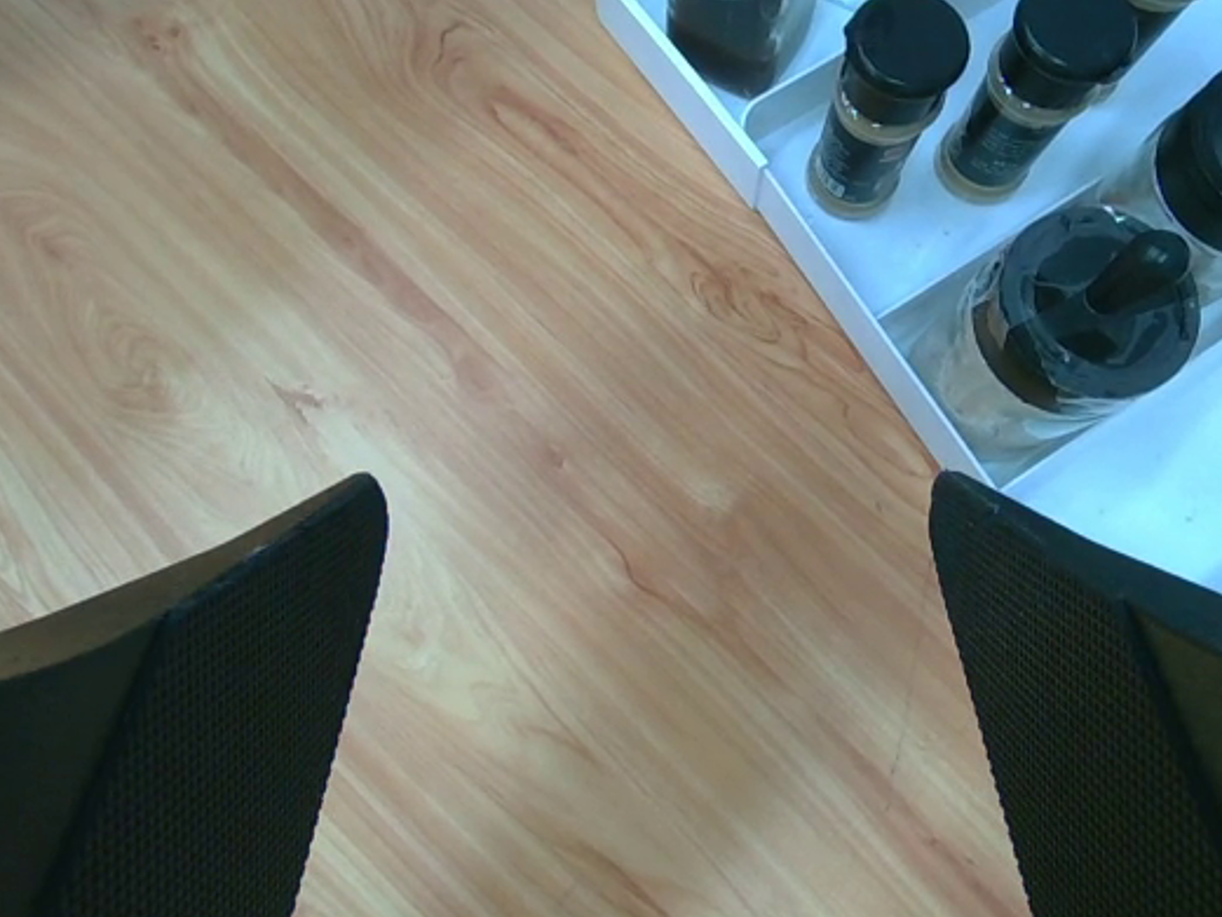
Operator: Is the breadth of the jar seen at [1080, 320] smaller than 3cm?
Robot: No
Operator: How far is it from the black-capped bottle seen at [1068, 43] over to the jar seen at [1080, 320]? (Unit: centimeters) Tell me briefly.
Robot: roughly 10.0cm
